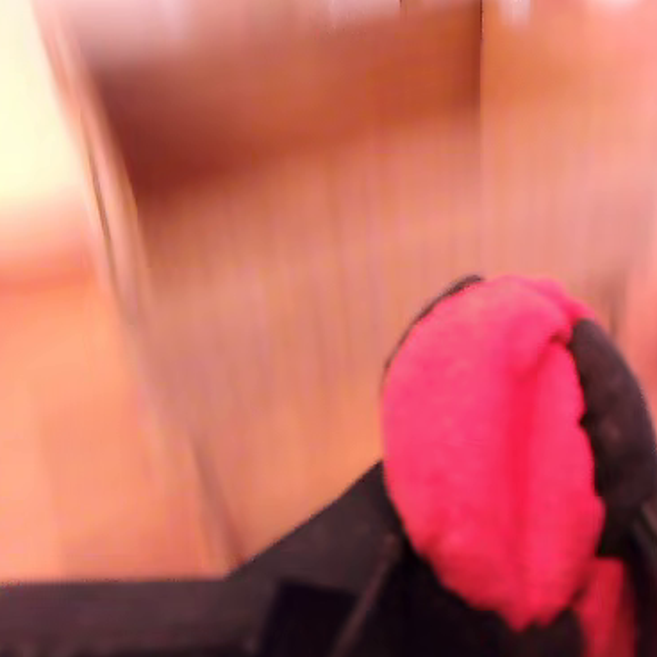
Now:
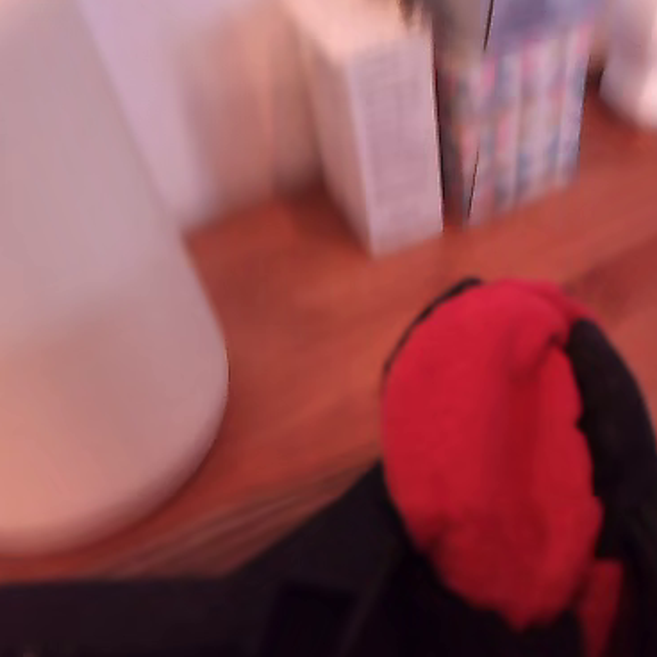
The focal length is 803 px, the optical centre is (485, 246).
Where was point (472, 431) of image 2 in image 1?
moved
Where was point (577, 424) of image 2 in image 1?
on the gripper
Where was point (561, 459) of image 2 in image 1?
moved
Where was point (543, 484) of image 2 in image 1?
moved
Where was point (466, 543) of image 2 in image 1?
moved
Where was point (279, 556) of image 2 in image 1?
on the gripper
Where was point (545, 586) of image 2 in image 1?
moved
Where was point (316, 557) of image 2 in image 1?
on the gripper
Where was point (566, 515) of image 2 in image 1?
moved
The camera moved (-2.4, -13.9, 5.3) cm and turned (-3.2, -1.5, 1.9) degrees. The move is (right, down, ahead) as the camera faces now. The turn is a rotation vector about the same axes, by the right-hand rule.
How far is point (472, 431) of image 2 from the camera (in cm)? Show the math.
Same point in image 1: it moved, so can't triangulate
Depth by eye ≈ 8.3 cm
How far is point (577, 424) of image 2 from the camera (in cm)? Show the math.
Same point in image 1: it moves with the camera, so can't triangulate
Depth by eye ≈ 9.1 cm
